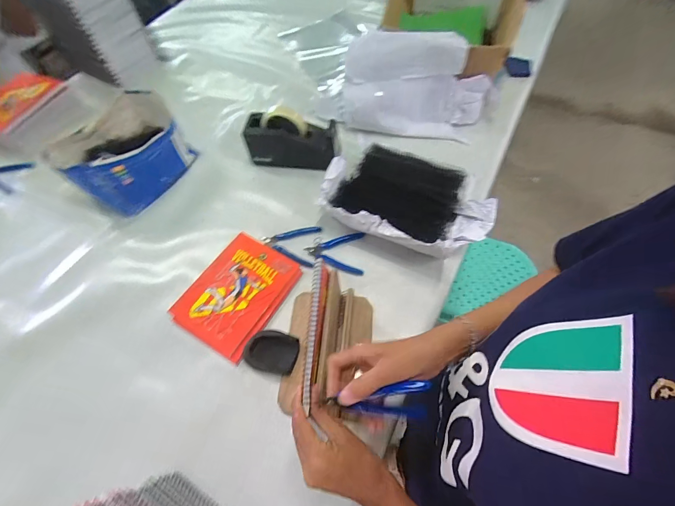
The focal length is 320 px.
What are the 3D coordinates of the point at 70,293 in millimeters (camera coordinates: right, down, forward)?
(-444, 67, 537)

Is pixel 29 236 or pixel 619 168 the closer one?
pixel 29 236

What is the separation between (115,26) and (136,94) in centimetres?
33.2

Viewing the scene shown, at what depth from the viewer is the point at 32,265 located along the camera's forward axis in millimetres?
618

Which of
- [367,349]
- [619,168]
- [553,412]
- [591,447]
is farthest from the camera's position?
[619,168]

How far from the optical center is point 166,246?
636 millimetres

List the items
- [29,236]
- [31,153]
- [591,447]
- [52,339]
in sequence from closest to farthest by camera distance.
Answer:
[591,447] < [52,339] < [29,236] < [31,153]

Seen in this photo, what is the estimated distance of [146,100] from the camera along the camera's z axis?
68.4cm

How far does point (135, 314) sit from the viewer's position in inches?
21.43

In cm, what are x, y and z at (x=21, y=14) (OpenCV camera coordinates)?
(-81.7, -61.8, 83.4)

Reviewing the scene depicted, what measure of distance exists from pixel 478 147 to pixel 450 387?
0.570 meters

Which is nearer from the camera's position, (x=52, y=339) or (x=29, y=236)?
(x=52, y=339)

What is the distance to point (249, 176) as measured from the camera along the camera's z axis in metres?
0.713

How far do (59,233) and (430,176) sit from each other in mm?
765

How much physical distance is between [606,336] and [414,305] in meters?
0.346

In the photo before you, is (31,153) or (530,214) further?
(530,214)

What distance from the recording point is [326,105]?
0.780m

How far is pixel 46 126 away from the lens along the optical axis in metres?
0.737

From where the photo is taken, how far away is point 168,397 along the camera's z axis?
507 mm

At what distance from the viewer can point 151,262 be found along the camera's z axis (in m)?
0.600

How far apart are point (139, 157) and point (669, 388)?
73.5 cm

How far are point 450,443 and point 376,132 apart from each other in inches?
24.75

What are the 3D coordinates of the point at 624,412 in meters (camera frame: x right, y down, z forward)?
(0.171, 0.095, 0.192)
